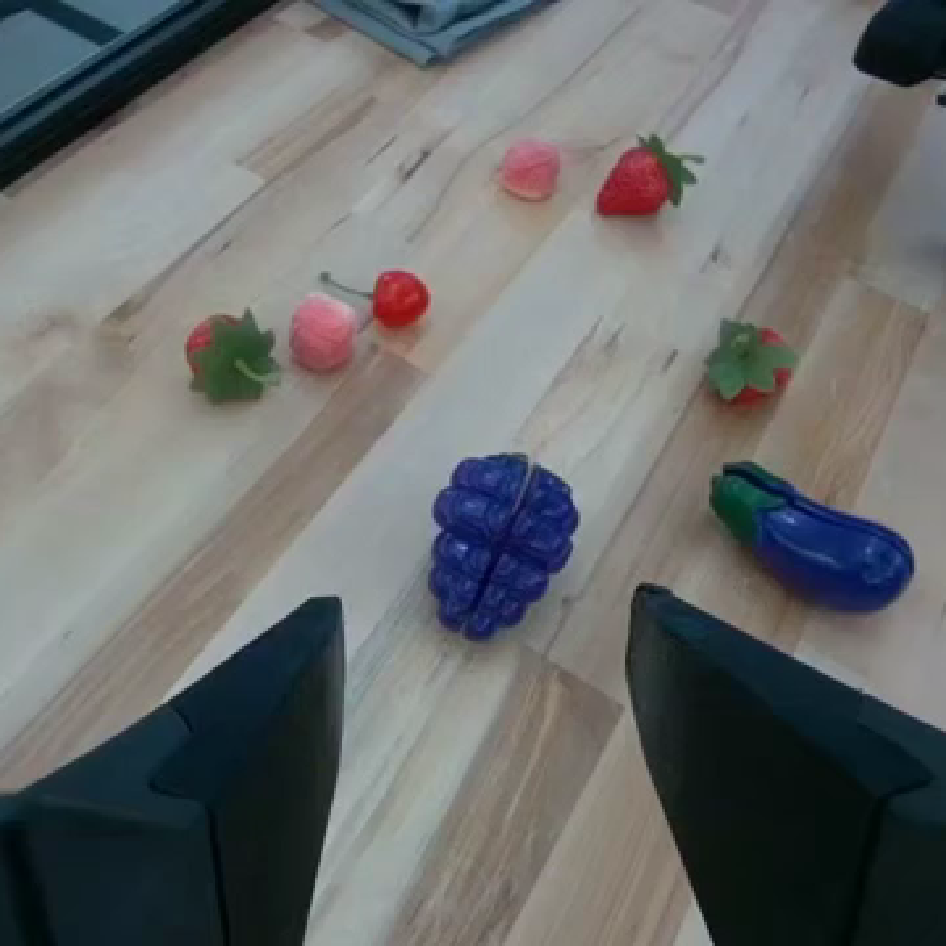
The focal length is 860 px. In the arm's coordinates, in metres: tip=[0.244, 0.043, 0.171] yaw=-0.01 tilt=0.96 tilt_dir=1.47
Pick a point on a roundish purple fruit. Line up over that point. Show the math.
Roundish purple fruit: pixel (508, 516)
Going straight down, the gripper lands at: (364, 883)
Gap right in the picture ≈ 0.040 m
Gap up in the picture ≈ 0.103 m
Picture right, in the arm's axes = (cos(yaw), sin(yaw)) = (cos(-0.01), sin(-0.01)) = (1.000, -0.010)
Picture up, in the arm's axes = (-sin(yaw), cos(yaw)) = (0.010, 1.000)
Move = gap right × picture right + gap up × picture up = 0.040 × (1.000, -0.010) + 0.103 × (0.010, 1.000) = (0.041, 0.103) m
Target = tip + move = (0.244, 0.043) + (0.041, 0.103) = (0.285, 0.146) m
Distance to move = √(0.041² + 0.103²) = 0.111 m
Lined up before moving (within 0.02 m)? 0.111 ≥ 0.02, so no
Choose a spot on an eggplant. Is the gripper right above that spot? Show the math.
Eggplant: pixel (834, 555)
Going straight down, the gripper lands at: (364, 883)
Gap right in the picture ≈ 0.160 m
Gap up in the picture ≈ 0.103 m
Picture right, in the arm's axes = (cos(yaw), sin(yaw)) = (cos(-0.01), sin(-0.01)) = (1.000, -0.010)
Picture up, in the arm's axes = (-sin(yaw), cos(yaw)) = (0.010, 1.000)
Move = gap right × picture right + gap up × picture up = 0.160 × (1.000, -0.010) + 0.103 × (0.010, 1.000) = (0.161, 0.101) m
Target = tip + move = (0.244, 0.043) + (0.161, 0.101) = (0.405, 0.144) m
Distance to move = √(0.161² + 0.101²) = 0.190 m
Lined up (within 0.02 m)? 0.190 ≥ 0.02, so no
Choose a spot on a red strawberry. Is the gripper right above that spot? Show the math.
Red strawberry: pixel (647, 180)
Going straight down, the gripper lands at: (364, 883)
Gap right in the picture ≈ 0.125 m
Gap up in the picture ≈ 0.306 m
Picture right, in the arm's axes = (cos(yaw), sin(yaw)) = (cos(-0.01), sin(-0.01)) = (1.000, -0.010)
Picture up, in the arm's axes = (-sin(yaw), cos(yaw)) = (0.010, 1.000)
Move = gap right × picture right + gap up × picture up = 0.125 × (1.000, -0.010) + 0.306 × (0.010, 1.000) = (0.128, 0.305) m
Target = tip + move = (0.244, 0.043) + (0.128, 0.305) = (0.372, 0.348) m
Distance to move = √(0.128² + 0.305²) = 0.331 m
Lined up (within 0.02 m)? 0.331 ≥ 0.02, so no
